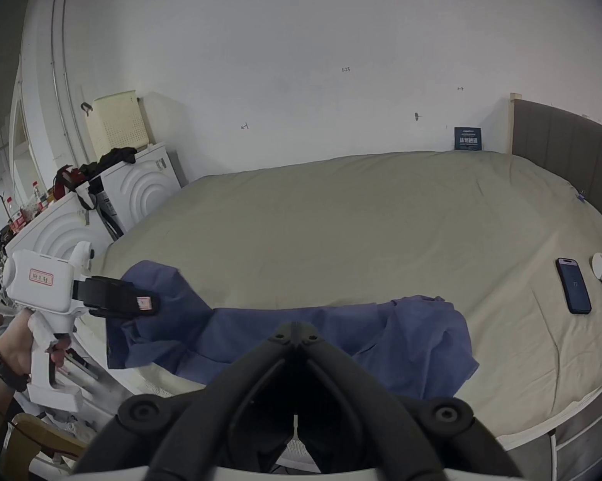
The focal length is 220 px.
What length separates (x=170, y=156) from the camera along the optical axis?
141.4cm

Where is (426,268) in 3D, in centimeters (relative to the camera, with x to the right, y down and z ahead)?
(24.2, 5.7, 37.9)

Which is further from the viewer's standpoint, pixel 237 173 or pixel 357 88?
pixel 237 173

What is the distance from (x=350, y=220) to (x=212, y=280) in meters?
0.38

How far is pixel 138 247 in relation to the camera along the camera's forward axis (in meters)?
0.71

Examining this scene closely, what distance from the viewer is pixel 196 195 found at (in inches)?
41.09

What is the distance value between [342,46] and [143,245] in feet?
4.25

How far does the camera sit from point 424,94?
33.25 inches

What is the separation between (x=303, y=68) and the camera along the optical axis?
0.91 meters

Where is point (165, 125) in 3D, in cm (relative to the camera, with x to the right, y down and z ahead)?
(-100.3, -83.2, 126.7)

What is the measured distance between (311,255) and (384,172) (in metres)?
0.52

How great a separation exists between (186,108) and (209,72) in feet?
0.99

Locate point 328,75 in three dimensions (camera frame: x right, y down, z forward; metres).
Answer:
(0.144, -0.845, 0.913)

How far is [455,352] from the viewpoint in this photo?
16.2cm

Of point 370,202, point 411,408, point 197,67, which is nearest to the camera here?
point 411,408

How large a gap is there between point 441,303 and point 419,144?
43.27 inches

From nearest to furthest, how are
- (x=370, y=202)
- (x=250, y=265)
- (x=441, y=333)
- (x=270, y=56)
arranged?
(x=441, y=333), (x=250, y=265), (x=370, y=202), (x=270, y=56)

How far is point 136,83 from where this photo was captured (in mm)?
1067

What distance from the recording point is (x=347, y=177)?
0.82m

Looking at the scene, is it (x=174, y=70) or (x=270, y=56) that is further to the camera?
(x=174, y=70)

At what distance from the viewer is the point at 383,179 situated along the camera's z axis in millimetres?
734

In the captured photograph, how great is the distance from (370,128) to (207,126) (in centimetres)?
101.3

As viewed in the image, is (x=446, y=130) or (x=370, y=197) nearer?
(x=370, y=197)
